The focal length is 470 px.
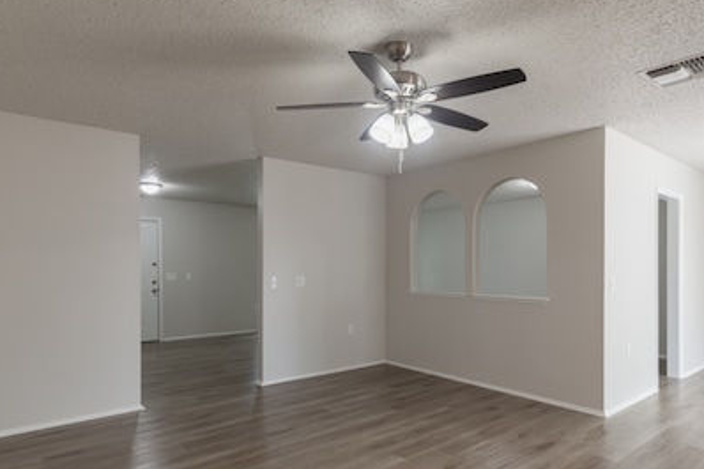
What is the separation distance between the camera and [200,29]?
2464 millimetres

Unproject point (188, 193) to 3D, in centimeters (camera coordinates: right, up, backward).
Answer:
(-265, 63, -790)

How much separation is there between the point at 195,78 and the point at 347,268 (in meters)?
3.30

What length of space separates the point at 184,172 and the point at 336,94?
11.5 feet

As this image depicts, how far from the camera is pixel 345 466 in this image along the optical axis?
2.96 m

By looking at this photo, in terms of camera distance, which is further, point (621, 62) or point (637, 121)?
point (637, 121)

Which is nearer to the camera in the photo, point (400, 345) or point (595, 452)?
point (595, 452)

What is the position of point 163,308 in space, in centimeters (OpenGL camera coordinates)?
(-328, -134, -835)

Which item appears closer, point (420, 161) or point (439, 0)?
point (439, 0)

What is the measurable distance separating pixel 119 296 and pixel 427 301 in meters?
3.31

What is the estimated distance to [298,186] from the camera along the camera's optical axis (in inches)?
218

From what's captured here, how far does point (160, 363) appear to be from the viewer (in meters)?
6.36

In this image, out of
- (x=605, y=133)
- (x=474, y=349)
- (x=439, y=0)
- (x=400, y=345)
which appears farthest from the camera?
(x=400, y=345)

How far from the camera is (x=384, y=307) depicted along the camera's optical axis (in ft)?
20.5

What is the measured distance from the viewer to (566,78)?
294 centimetres

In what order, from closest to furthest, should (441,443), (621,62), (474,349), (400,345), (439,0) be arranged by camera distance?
(439,0)
(621,62)
(441,443)
(474,349)
(400,345)

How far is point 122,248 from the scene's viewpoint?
4277 mm

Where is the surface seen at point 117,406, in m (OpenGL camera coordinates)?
(-2.05, -1.52, -4.13)

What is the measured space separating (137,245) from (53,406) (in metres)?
1.46

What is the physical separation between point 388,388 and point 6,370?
3.32 m

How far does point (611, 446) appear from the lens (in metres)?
3.16

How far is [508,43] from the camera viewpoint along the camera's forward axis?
8.15 feet

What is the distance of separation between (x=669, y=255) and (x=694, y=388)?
1.51 meters
